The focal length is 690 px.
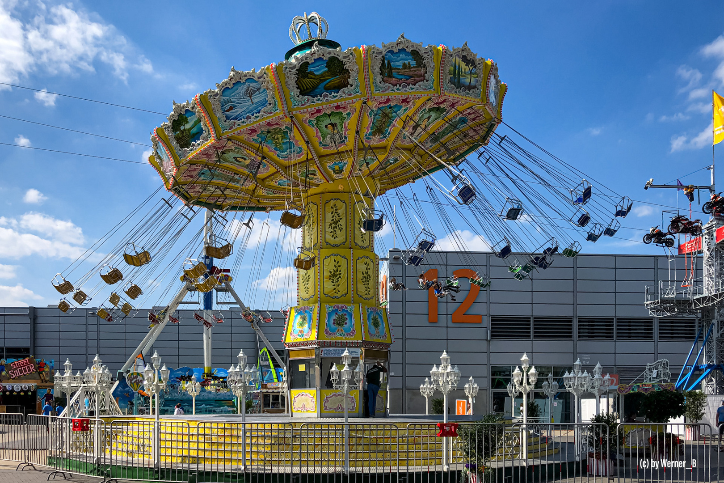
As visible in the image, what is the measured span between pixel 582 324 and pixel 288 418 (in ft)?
78.0

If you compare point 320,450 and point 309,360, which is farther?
point 309,360

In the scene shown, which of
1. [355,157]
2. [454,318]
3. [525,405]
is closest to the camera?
[525,405]

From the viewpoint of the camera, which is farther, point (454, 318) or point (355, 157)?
point (454, 318)

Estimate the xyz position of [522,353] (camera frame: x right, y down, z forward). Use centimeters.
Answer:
(864, 600, 3728)

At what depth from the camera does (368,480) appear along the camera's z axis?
13.3m

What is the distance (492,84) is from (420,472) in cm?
989

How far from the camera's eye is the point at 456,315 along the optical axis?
37438 mm

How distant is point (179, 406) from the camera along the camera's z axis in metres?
28.2

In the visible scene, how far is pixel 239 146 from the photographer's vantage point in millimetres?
18734

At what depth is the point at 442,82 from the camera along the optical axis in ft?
54.0

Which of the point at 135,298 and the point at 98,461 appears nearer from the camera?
the point at 98,461

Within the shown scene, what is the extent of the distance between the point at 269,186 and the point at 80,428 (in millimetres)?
10831

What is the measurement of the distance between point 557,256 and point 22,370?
1167 inches

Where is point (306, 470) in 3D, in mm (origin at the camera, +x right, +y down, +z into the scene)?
(-1090, 4486, 13578)

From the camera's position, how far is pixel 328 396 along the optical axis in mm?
19859

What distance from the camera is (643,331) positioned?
38.2m

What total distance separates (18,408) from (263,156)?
88.9 feet

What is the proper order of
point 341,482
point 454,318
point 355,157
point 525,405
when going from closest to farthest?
1. point 341,482
2. point 525,405
3. point 355,157
4. point 454,318

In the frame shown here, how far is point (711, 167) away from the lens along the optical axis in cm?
3306

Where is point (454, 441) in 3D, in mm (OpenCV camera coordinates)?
(1860, 4030, 13969)

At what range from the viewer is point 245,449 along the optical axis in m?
14.4

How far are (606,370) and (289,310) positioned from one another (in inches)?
910
